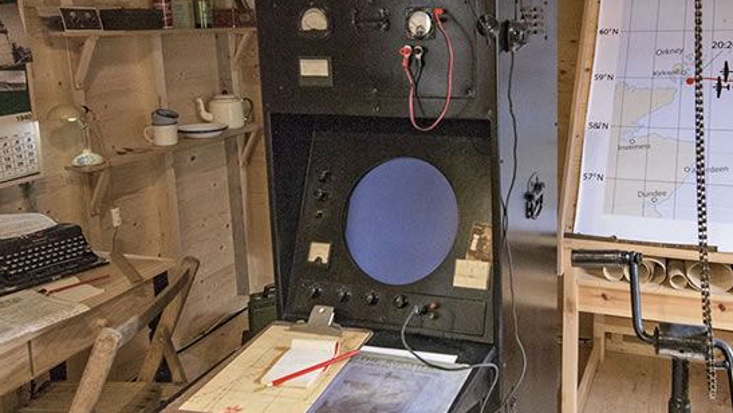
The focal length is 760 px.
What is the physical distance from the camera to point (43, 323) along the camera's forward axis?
6.74 feet

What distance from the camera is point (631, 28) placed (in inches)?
99.6

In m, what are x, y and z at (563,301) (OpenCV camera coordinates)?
(0.67, 0.32, 2.49)

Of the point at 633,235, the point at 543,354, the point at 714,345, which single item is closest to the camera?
the point at 714,345

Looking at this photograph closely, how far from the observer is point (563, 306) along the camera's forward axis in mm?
2462

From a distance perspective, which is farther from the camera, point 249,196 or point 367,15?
point 249,196

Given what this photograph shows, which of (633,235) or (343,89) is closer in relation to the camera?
(343,89)

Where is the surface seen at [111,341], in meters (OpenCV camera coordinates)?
(-0.53, 0.28, 1.70)

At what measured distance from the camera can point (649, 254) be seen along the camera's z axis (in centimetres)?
222

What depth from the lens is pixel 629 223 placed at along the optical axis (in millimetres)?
2301

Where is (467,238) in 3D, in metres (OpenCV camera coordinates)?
(0.22, 0.07, 1.60)

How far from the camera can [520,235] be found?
5.36ft

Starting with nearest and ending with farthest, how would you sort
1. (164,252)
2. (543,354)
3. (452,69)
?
(452,69), (543,354), (164,252)

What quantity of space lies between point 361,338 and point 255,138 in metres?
2.36

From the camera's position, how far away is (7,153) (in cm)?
262

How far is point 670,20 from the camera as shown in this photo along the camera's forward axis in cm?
248

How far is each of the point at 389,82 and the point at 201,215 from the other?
228 centimetres

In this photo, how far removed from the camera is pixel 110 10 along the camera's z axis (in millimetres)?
2822

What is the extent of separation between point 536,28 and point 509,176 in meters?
0.38

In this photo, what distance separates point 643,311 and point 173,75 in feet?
7.26

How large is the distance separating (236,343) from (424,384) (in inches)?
87.8

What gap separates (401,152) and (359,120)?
0.12 m

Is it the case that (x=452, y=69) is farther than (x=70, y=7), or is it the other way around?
(x=70, y=7)
